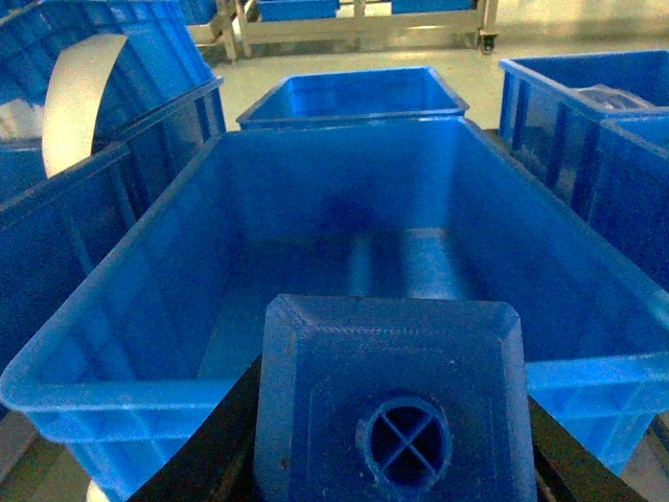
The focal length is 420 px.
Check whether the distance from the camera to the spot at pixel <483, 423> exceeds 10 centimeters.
No
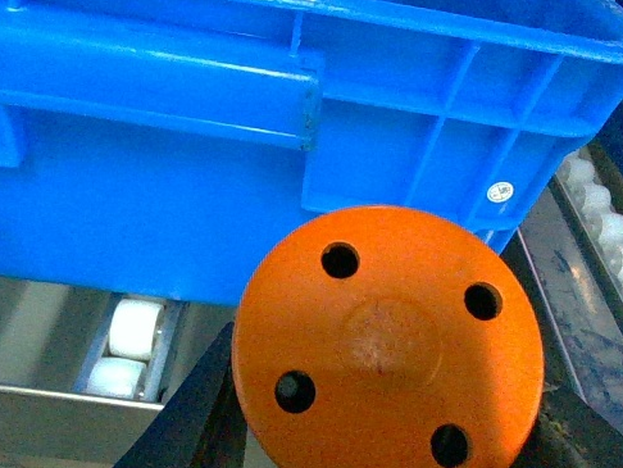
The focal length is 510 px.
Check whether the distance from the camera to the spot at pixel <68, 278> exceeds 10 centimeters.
Yes
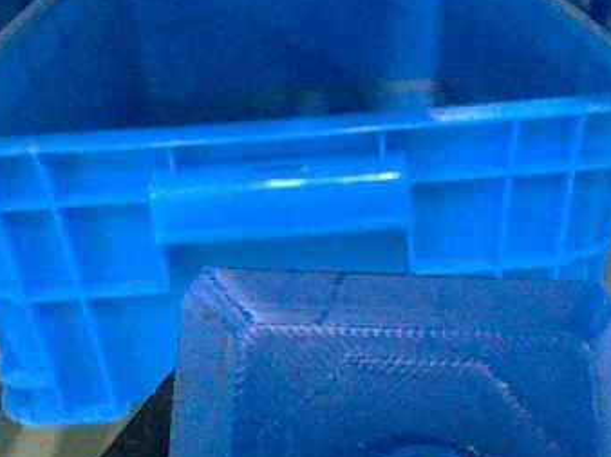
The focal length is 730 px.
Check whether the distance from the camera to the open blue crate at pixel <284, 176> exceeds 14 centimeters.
Yes
